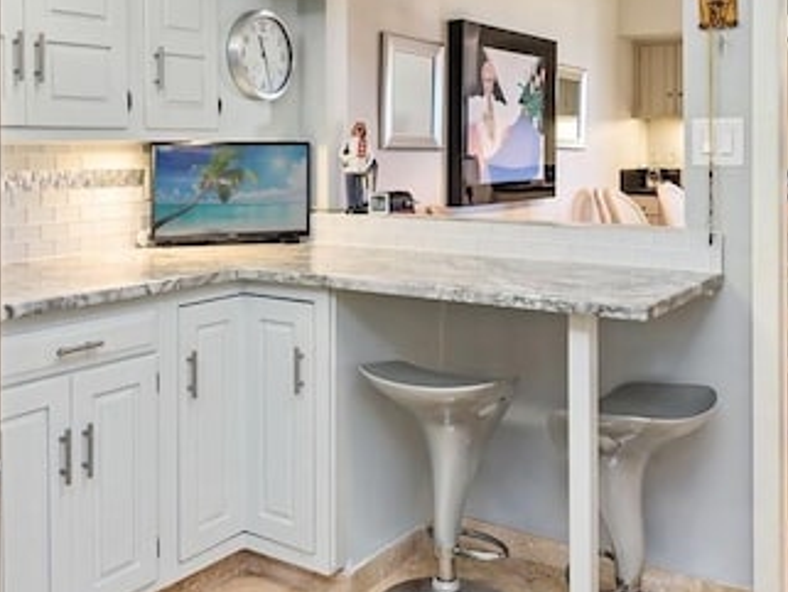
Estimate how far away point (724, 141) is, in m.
2.566
